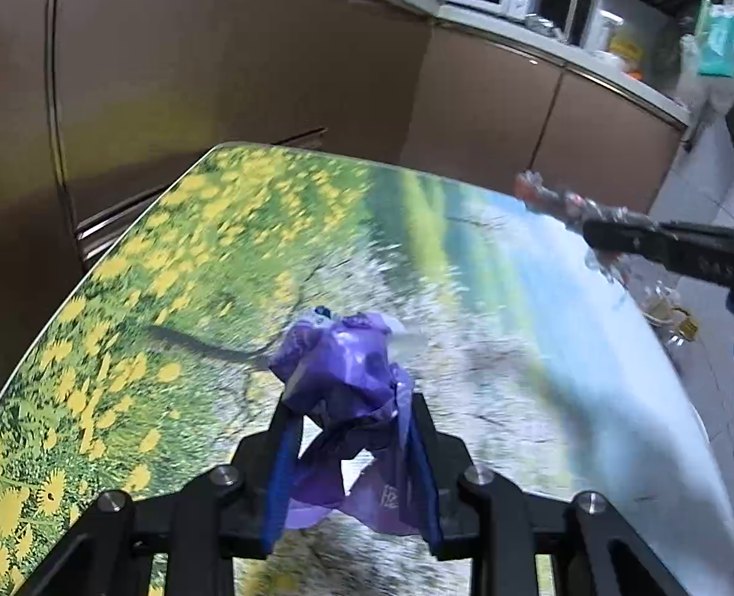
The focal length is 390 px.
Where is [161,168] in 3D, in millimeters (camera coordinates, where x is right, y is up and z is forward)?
(-268, 171, 432)

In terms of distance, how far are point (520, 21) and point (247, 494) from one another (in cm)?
186.2

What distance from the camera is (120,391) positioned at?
19.5 centimetres

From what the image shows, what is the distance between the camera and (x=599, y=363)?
1.004 ft

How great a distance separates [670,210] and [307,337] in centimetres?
126.2

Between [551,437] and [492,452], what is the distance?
0.174 ft

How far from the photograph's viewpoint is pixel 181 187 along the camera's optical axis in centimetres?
39.6

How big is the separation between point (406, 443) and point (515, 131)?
1.277 m

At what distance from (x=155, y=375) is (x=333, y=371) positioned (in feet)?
0.564

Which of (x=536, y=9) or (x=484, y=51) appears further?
(x=536, y=9)

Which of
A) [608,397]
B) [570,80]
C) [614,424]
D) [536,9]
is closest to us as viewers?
[614,424]

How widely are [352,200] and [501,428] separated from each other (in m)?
0.304

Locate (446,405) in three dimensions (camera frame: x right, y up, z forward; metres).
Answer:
(0.052, -0.070, 0.242)

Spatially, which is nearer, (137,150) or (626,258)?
(626,258)

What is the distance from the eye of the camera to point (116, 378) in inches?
7.90

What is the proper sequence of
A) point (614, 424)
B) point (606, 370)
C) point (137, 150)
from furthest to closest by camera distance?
1. point (137, 150)
2. point (606, 370)
3. point (614, 424)

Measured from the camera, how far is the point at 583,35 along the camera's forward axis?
1228mm

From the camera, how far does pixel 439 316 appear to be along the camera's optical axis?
30.9cm

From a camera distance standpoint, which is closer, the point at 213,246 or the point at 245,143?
the point at 213,246

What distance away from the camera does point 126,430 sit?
17.7 centimetres

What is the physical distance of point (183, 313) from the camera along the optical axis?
255mm

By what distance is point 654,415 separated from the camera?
0.265 meters

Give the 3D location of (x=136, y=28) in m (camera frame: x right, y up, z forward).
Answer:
(-0.245, 0.294, 0.281)
